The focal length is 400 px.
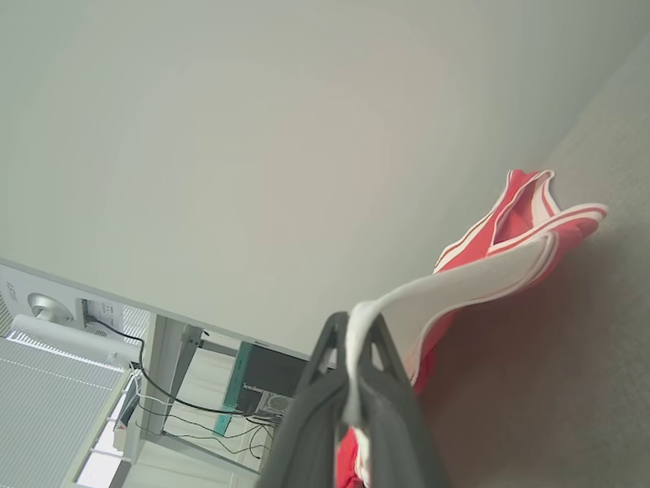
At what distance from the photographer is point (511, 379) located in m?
0.28

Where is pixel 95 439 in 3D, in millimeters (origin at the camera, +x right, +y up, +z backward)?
(-890, -759, -1573)

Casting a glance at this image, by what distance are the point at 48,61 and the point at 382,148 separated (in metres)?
0.47

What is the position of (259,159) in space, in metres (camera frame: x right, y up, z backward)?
(-0.100, 0.131, -0.629)

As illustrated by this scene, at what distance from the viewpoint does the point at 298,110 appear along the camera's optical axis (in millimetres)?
582

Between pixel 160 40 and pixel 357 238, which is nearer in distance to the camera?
pixel 160 40

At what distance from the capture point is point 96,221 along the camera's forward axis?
692 millimetres

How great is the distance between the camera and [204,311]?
82.9cm

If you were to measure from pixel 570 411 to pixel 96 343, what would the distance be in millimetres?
1037

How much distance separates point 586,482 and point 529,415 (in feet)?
0.19

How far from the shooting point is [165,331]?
975 mm

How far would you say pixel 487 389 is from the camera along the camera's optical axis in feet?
1.00

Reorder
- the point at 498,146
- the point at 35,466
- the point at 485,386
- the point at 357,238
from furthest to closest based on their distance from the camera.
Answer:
1. the point at 35,466
2. the point at 357,238
3. the point at 498,146
4. the point at 485,386

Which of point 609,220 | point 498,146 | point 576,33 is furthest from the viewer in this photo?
point 498,146

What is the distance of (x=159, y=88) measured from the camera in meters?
0.56

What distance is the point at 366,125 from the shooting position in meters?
0.59

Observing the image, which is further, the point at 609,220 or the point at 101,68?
the point at 101,68

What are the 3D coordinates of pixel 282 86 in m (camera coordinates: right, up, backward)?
(-0.058, 0.218, -0.564)

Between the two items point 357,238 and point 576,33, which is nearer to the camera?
point 576,33

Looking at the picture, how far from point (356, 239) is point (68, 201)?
478 mm

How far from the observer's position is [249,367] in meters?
1.33

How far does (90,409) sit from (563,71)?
1.93 metres

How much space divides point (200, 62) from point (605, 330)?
1.788 feet
